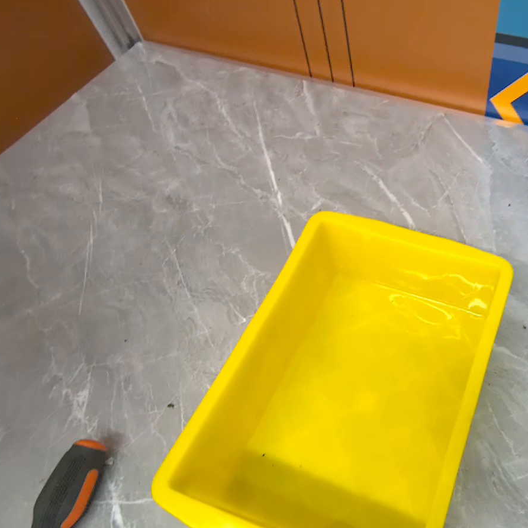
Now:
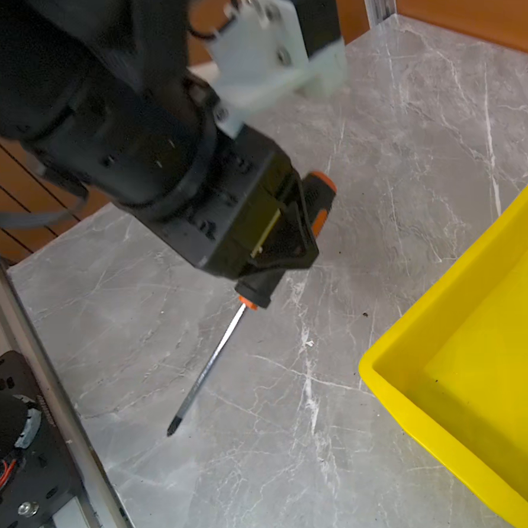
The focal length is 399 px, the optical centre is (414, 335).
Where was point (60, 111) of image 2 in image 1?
moved
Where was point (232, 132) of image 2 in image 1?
moved
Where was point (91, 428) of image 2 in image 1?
out of view
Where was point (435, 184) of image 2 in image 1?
[223, 236]
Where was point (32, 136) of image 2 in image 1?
moved
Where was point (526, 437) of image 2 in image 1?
[362, 480]
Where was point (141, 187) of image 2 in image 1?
moved
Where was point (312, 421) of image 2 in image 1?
out of view
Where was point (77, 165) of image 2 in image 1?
moved
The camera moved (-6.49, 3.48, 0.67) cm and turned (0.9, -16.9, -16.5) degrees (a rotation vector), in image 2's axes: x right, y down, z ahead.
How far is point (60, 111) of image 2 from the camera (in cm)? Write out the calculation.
Match in image 1: it moved, so can't triangulate
Depth ~ 14.0 cm
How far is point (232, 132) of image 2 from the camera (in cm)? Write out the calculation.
Match in image 1: it moved, so can't triangulate
Depth ~ 19.4 cm
